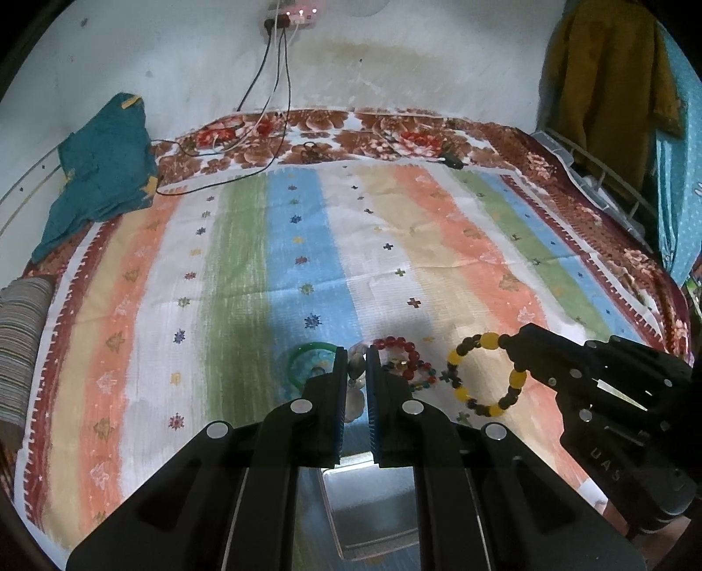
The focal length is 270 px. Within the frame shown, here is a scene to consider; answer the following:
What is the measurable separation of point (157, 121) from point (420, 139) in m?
0.960

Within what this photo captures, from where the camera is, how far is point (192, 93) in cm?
61.8

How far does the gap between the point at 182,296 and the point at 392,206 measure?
0.433m

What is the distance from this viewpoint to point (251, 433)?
2.72 inches

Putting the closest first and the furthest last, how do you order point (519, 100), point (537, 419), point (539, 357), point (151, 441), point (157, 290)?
point (539, 357)
point (151, 441)
point (537, 419)
point (157, 290)
point (519, 100)

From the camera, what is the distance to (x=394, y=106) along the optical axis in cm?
84.6

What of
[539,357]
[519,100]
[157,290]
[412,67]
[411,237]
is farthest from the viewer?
[519,100]

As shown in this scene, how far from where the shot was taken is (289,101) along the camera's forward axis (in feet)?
2.486

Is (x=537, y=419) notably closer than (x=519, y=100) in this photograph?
Yes

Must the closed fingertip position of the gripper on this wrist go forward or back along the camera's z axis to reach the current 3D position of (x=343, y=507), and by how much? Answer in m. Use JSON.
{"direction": "forward", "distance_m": 0.070}

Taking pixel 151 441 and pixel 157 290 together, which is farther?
pixel 157 290

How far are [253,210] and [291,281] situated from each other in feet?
0.712

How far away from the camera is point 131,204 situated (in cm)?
50.0

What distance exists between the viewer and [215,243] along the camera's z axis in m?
0.431

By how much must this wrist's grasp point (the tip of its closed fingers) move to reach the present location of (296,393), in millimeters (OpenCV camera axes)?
(-67, 82, 153)

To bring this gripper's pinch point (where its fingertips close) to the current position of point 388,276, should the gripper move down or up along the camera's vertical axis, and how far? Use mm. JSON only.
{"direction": "up", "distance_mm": 56}

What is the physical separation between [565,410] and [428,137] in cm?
92.9

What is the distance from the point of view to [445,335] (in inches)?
13.68

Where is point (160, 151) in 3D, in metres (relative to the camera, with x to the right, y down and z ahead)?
(-0.652, -0.462, 0.639)

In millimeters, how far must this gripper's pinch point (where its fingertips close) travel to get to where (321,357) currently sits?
198

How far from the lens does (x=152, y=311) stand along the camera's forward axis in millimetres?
325

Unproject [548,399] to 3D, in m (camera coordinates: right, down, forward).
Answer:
(0.268, 0.153, 0.282)

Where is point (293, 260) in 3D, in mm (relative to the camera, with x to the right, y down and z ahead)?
(-99, -47, 421)

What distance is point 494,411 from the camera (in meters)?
0.274

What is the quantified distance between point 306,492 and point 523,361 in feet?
0.748

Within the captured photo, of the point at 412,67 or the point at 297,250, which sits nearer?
the point at 297,250

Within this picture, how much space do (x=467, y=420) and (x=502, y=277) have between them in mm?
271
